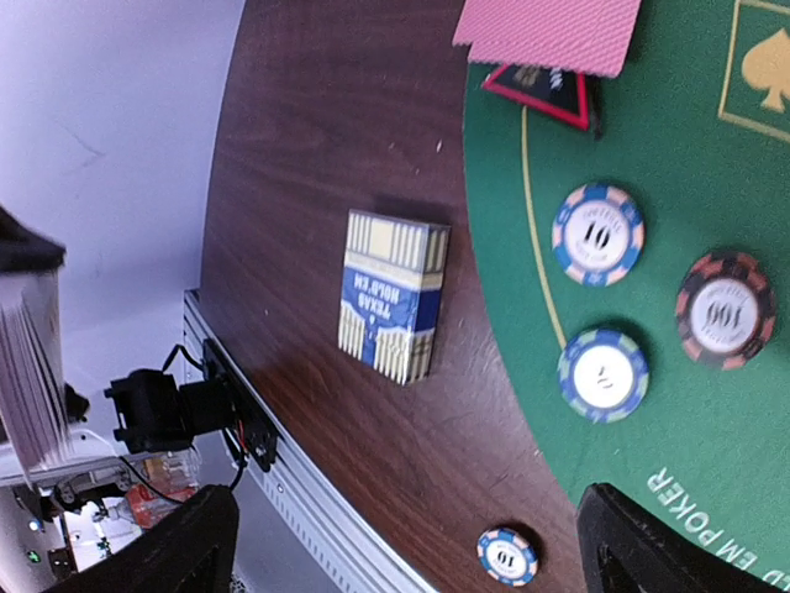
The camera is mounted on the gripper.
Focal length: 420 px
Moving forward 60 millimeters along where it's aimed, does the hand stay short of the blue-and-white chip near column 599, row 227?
yes
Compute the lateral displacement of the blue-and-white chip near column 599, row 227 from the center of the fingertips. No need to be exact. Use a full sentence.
To line the gripper up with the blue-and-white chip near column 599, row 227, it needs to move 78 millimeters right.
